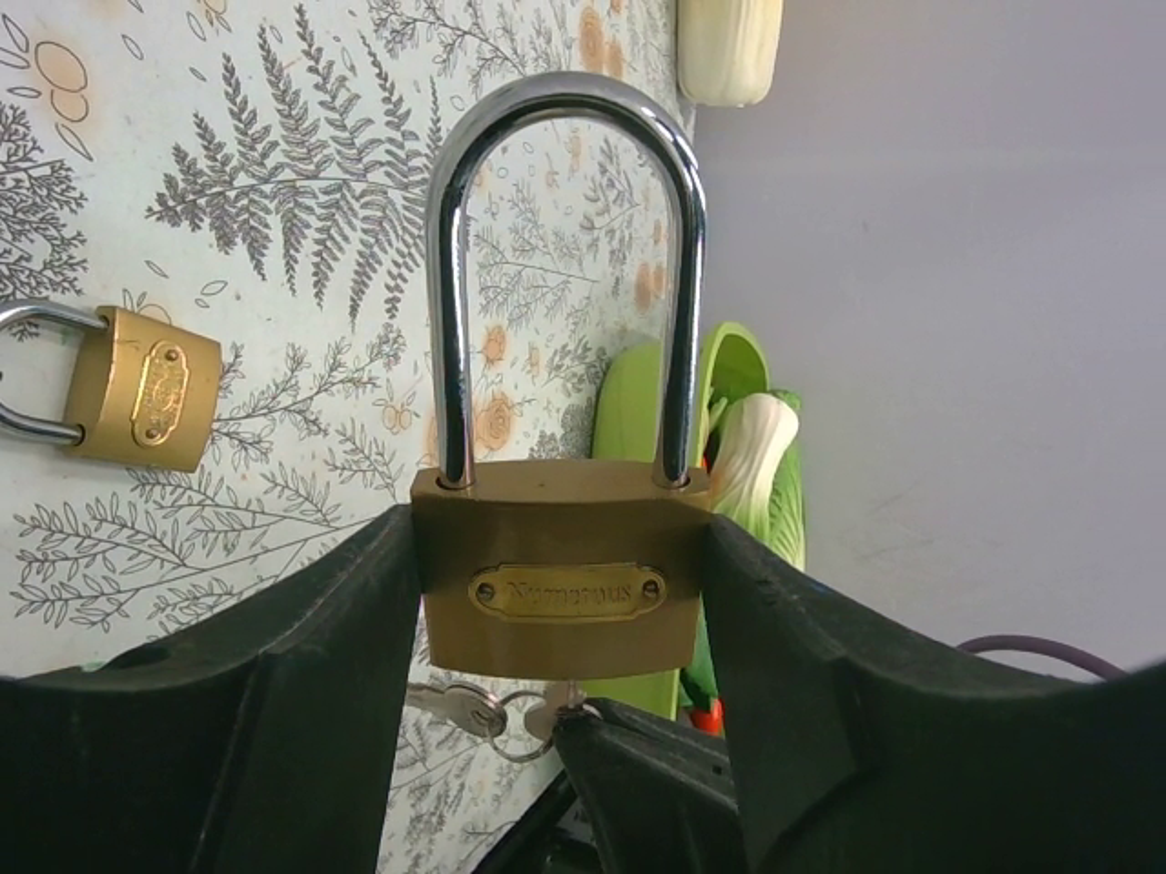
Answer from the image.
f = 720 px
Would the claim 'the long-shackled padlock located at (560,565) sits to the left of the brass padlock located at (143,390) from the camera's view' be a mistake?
yes

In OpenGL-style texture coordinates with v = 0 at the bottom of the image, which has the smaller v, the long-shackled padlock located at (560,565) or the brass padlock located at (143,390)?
the long-shackled padlock

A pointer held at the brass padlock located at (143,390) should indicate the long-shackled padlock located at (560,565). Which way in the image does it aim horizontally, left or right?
right

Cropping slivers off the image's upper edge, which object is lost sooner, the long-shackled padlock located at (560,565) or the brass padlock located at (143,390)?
the brass padlock

